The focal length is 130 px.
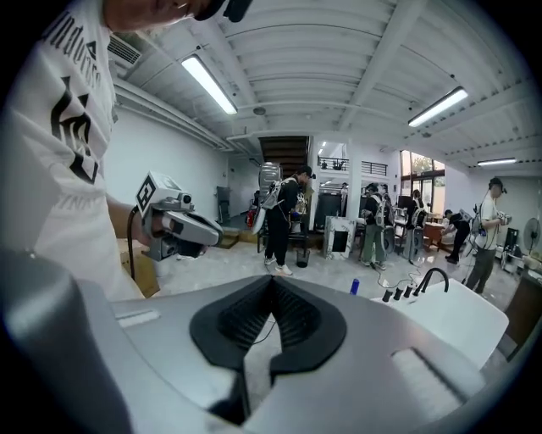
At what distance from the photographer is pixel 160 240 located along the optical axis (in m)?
0.18

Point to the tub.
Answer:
[461, 319]

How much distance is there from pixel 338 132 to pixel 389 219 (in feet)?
6.81

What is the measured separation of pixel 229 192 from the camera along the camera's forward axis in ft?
13.11

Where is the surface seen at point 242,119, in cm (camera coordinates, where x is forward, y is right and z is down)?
(242.8, -68.3, -209.6)

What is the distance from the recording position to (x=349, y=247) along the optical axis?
222.6cm

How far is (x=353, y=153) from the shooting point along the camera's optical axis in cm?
236.8

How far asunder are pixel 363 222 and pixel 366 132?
80.93 inches

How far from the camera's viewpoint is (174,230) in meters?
0.18

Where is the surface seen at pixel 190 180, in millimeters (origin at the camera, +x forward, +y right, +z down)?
(2603, -1923, -790)

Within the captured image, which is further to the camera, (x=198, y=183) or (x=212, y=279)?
(x=198, y=183)

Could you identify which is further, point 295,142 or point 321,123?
point 295,142

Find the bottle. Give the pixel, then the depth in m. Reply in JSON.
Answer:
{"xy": [354, 286], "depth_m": 0.593}

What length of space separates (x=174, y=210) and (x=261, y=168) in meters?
3.13

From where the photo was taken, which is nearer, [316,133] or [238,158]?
[316,133]

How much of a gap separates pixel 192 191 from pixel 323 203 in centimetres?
311.6

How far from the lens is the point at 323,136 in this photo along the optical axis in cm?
262.0

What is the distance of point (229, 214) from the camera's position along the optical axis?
406.0cm

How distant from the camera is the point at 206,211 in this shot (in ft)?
10.47
